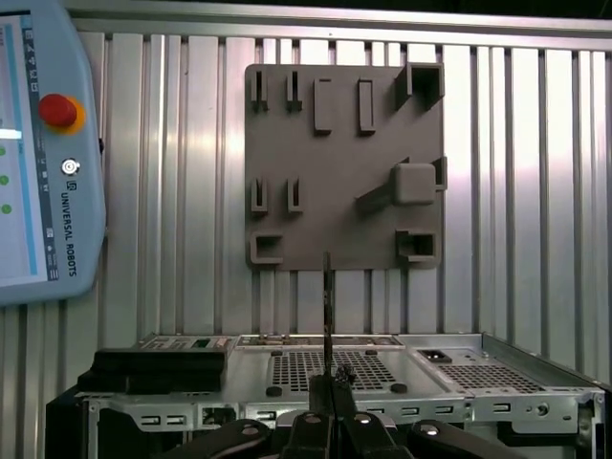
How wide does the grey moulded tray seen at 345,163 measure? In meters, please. ~0.202 m.
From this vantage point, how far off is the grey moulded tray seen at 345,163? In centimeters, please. ~40.0 cm.
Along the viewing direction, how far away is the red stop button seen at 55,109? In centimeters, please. ~33.6 cm.
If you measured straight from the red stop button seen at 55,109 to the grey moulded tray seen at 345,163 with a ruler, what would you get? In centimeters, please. ~27.7 cm.
